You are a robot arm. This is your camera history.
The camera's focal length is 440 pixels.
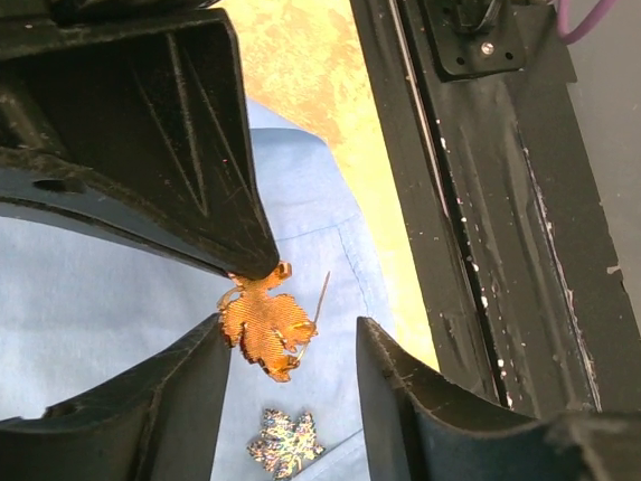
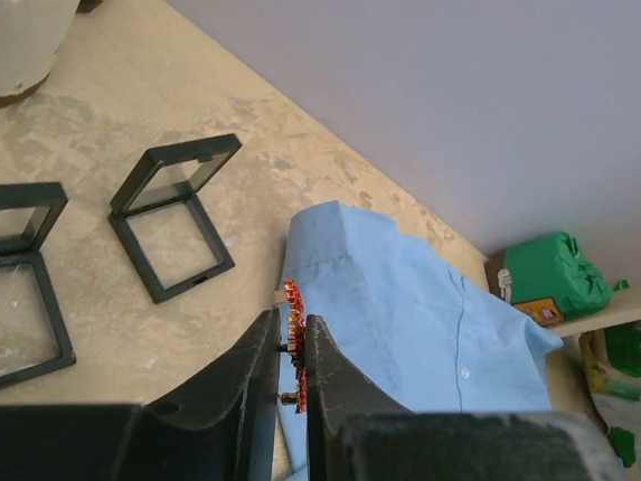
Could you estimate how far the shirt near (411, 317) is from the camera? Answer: 46.3 cm
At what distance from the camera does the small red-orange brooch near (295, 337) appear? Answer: 13.8 cm
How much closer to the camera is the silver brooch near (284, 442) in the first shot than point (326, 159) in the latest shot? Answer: 23.6 cm
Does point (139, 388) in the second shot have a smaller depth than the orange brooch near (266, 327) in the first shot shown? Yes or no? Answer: no
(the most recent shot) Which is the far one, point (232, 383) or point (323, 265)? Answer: point (323, 265)
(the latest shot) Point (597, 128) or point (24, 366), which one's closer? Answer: point (24, 366)
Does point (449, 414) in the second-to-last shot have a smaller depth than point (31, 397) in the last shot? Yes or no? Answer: yes
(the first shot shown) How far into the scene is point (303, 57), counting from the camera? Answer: 30.6 cm
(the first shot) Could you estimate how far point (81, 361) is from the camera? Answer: 23.6 cm
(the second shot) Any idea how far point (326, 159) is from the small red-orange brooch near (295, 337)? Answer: 36.6 cm
